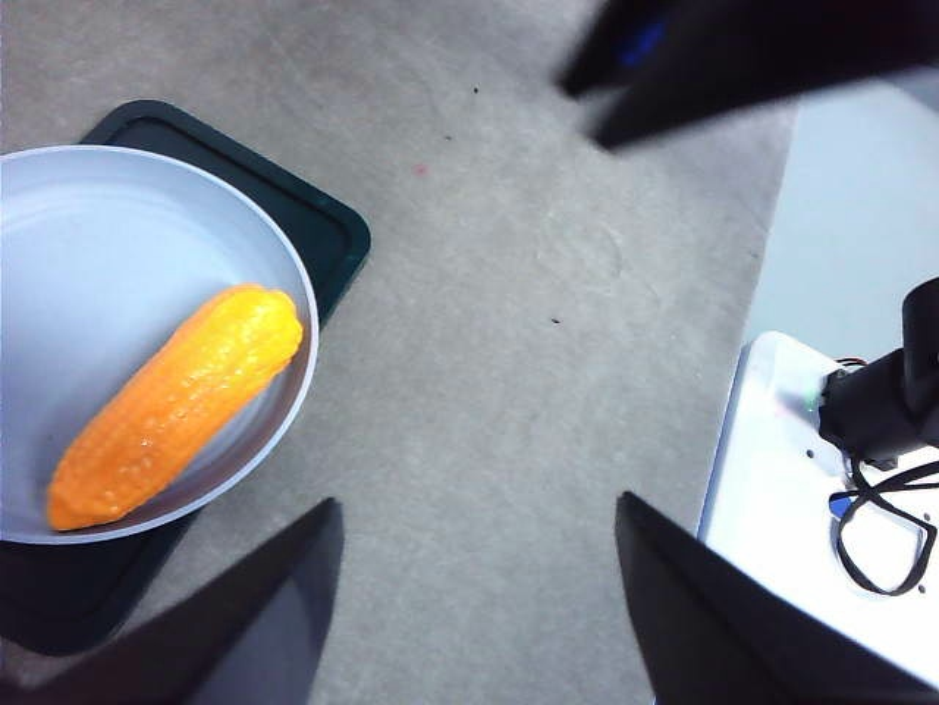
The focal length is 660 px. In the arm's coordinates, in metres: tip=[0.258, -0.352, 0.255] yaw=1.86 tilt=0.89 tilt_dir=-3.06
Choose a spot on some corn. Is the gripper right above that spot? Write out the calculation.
Corn: pixel (178, 404)
Spot straight below the gripper: (367, 643)
Offset right in the image ≈ -0.095 m
Offset up in the image ≈ 0.091 m
Image right, in the arm's axes = (cos(yaw), sin(yaw)) = (cos(1.86), sin(1.86)) = (-0.285, 0.958)
Image up, in the arm's axes = (-sin(yaw), cos(yaw)) = (-0.958, -0.285)
Move = offset right × image right + offset up × image up = -0.095 × (-0.285, 0.958) + 0.091 × (-0.958, -0.285) = (-0.060, -0.117) m
Goal = tip + move = (0.258, -0.352) + (-0.060, -0.117) = (0.198, -0.469) m
Length of the move = √((-0.060)² + (-0.117)²) = 0.131 m
Lined up (within 0.02 m)? 0.131 ≥ 0.02, so no
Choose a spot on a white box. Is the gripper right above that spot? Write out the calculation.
White box: pixel (822, 501)
Spot straight below the gripper: (367, 643)
Offset right in the image ≈ 0.286 m
Offset up in the image ≈ 0.090 m
Image right, in the arm's axes = (cos(yaw), sin(yaw)) = (cos(1.86), sin(1.86)) = (-0.285, 0.958)
Image up, in the arm's axes = (-sin(yaw), cos(yaw)) = (-0.958, -0.285)
Move = offset right × image right + offset up × image up = 0.286 × (-0.285, 0.958) + 0.090 × (-0.958, -0.285) = (-0.168, 0.248) m
Goal = tip + move = (0.258, -0.352) + (-0.168, 0.248) = (0.090, -0.104) m
Length of the move = √((-0.168)² + 0.248²) = 0.300 m
Lined up (within 0.02 m)? 0.300 ≥ 0.02, so no
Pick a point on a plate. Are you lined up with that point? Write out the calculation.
Plate: pixel (88, 250)
Spot straight below the gripper: (367, 643)
Offset right in the image ≈ -0.162 m
Offset up in the image ≈ 0.186 m
Image right, in the arm's axes = (cos(yaw), sin(yaw)) = (cos(1.86), sin(1.86)) = (-0.285, 0.958)
Image up, in the arm's axes = (-sin(yaw), cos(yaw)) = (-0.958, -0.285)
Move = offset right × image right + offset up × image up = -0.162 × (-0.285, 0.958) + 0.186 × (-0.958, -0.285) = (-0.132, -0.208) m
Goal = tip + move = (0.258, -0.352) + (-0.132, -0.208) = (0.126, -0.560) m
Length of the move = √((-0.132)² + (-0.208)²) = 0.246 m
Lined up (within 0.02 m)? 0.246 ≥ 0.02, so no
